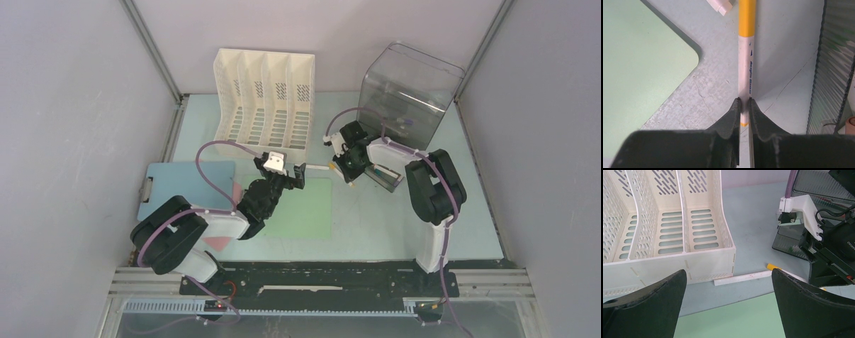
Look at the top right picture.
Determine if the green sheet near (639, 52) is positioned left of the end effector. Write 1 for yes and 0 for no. 1
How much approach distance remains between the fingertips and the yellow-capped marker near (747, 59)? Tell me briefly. 1.4 centimetres from the fingertips.
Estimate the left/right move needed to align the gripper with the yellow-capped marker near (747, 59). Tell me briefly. From here, 0.2 centimetres right.
